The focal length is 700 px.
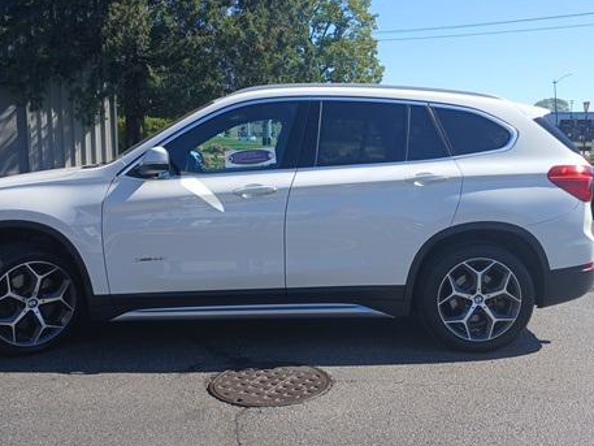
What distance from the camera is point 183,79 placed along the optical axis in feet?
56.3

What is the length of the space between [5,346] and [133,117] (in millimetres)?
13853

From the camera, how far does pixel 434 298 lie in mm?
4962

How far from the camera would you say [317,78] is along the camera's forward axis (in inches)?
1444

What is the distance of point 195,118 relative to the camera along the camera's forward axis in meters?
4.93

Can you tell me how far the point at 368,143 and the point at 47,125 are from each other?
49.8ft

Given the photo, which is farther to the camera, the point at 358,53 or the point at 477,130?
the point at 358,53

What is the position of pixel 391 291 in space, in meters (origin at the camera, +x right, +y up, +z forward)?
(0.67, -0.49, 4.95)

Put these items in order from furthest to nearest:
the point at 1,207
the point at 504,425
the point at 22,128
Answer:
the point at 22,128 > the point at 1,207 > the point at 504,425

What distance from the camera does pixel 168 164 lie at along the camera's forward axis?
470 centimetres

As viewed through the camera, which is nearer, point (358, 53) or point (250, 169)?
point (250, 169)

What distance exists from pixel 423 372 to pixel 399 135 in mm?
1676

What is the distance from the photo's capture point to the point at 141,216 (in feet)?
15.4

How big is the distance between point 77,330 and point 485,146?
3296mm

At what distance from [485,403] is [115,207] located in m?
2.69

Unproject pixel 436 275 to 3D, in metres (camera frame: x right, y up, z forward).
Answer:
(0.98, -0.37, 4.94)

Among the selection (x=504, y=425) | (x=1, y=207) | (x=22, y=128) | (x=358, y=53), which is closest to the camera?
(x=504, y=425)

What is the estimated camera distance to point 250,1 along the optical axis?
1786 centimetres

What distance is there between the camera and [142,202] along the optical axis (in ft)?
15.5

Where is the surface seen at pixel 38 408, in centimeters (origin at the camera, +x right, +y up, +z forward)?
(-150, -108, 402)

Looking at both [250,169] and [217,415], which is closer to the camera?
[217,415]

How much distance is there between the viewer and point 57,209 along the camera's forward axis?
4.72 metres

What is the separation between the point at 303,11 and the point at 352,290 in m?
21.0
